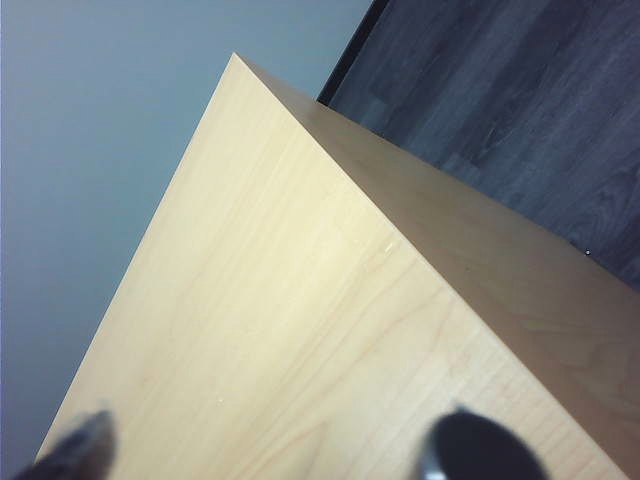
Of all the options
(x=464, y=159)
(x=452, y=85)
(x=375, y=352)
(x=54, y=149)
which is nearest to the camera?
(x=375, y=352)

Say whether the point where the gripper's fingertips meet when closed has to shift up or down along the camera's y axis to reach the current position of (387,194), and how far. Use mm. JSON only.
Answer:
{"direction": "up", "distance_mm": 64}

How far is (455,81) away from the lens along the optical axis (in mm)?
1297

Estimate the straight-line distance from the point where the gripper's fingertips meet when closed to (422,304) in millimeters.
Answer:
109

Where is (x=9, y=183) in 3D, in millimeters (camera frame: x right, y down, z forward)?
(-1009, -176, 1456)

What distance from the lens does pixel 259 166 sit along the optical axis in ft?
1.171

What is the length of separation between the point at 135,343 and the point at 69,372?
1.862 meters

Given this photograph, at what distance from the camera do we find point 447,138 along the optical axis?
4.145 feet

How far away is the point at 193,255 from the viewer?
0.416 m

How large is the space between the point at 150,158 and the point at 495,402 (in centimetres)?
160.7

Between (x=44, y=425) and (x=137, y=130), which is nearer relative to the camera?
(x=137, y=130)

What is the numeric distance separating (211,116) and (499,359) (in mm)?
408

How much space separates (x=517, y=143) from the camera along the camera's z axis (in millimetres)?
1089

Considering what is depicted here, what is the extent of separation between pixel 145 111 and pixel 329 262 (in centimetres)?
144.6

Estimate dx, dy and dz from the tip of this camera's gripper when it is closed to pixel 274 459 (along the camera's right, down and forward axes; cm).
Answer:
(-1.8, 8.0, 14.6)

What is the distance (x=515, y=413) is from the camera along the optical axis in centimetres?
15.0

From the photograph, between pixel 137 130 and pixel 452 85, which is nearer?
pixel 452 85

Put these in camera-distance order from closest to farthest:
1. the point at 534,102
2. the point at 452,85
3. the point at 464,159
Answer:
the point at 534,102 → the point at 464,159 → the point at 452,85

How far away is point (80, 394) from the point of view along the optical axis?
590 mm

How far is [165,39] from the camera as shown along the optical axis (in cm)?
142.0

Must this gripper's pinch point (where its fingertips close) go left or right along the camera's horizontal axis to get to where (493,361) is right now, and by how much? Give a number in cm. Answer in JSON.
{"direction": "right", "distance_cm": 6.8}

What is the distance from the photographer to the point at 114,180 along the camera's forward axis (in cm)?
157.4

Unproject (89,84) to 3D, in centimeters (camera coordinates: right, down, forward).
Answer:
(-72.2, -47.1, 139.8)

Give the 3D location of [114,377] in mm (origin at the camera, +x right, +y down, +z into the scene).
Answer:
(-230, 151, 498)

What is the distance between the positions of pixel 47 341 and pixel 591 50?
2.084 metres

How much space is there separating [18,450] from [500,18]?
2693mm
